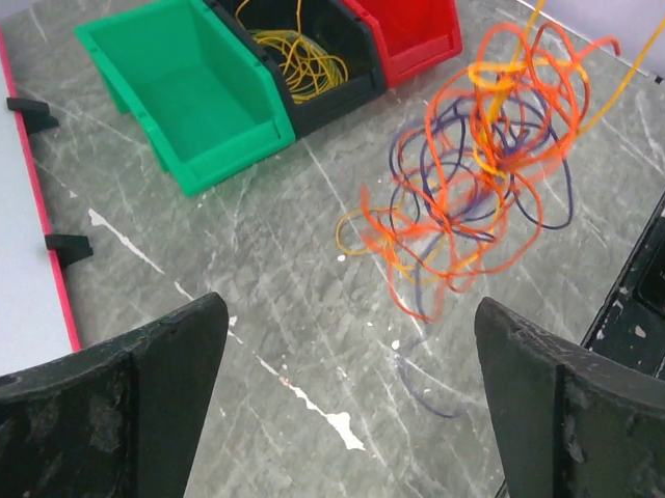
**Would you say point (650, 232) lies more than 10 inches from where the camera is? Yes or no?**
yes

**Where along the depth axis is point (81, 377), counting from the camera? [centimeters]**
8.3 centimeters

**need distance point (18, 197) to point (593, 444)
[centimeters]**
44.8 centimeters

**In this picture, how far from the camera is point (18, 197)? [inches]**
15.4 inches

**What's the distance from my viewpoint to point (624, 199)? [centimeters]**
47.3 centimeters

